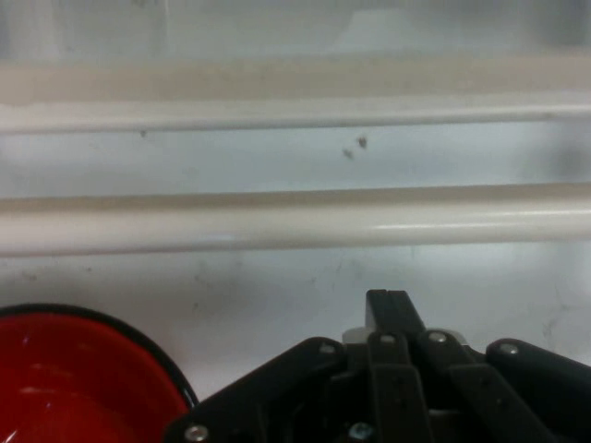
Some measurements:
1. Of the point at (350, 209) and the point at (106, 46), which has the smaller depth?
point at (350, 209)
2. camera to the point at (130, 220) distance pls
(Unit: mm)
190
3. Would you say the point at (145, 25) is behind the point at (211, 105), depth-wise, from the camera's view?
Yes.
